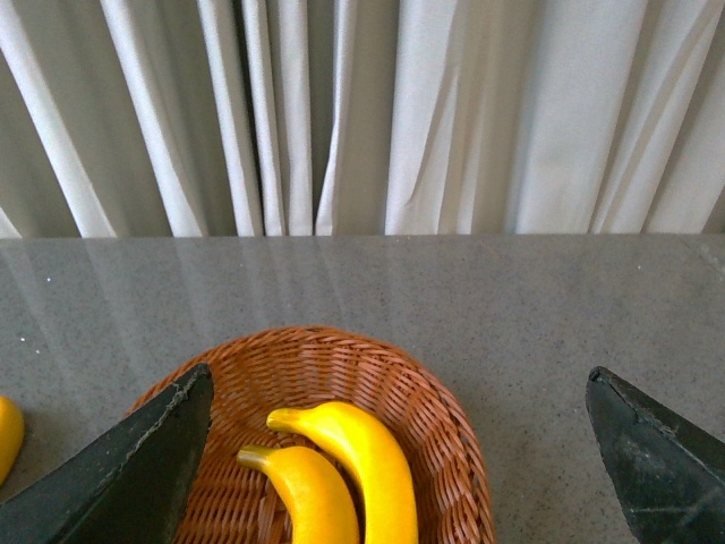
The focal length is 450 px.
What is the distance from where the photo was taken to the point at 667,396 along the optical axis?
1.280 ft

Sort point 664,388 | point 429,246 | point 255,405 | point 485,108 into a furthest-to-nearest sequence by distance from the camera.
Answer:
1. point 429,246
2. point 485,108
3. point 664,388
4. point 255,405

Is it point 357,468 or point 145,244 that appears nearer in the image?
point 357,468

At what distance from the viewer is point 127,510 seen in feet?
0.226

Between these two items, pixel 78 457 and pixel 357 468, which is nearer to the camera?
pixel 78 457

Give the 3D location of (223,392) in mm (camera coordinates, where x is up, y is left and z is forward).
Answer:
(-91, 109, 353)

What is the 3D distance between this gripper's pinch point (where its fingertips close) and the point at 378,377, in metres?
0.257

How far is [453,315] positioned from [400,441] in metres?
0.193

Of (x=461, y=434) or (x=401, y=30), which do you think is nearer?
(x=461, y=434)

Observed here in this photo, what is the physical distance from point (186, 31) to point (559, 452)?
1.956 ft

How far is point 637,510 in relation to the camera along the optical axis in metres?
0.084

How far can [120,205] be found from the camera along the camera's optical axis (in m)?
0.655

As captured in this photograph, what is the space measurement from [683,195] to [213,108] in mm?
634

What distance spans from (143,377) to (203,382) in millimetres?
379

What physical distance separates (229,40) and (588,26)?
39.8 cm

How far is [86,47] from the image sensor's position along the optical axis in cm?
55.0

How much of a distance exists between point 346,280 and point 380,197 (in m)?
0.156

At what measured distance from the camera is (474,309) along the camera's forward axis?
0.498 metres

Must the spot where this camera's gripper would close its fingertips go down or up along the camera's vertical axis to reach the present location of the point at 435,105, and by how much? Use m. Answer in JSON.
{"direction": "up", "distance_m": 0.222}

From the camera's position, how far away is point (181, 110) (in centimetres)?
58.2

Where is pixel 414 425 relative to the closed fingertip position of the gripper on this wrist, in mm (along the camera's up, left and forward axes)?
(-84, -29, 224)

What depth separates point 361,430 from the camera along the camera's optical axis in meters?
0.305

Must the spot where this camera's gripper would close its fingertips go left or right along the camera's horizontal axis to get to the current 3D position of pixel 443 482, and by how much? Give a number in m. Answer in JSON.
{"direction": "right", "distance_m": 0.043}

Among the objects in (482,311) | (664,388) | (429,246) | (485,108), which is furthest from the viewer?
(429,246)

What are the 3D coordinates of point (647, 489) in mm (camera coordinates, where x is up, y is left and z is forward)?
(-39, -52, 81)

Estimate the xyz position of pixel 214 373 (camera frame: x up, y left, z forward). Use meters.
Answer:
(-0.075, 0.114, 0.348)

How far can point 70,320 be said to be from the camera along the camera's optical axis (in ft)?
1.632
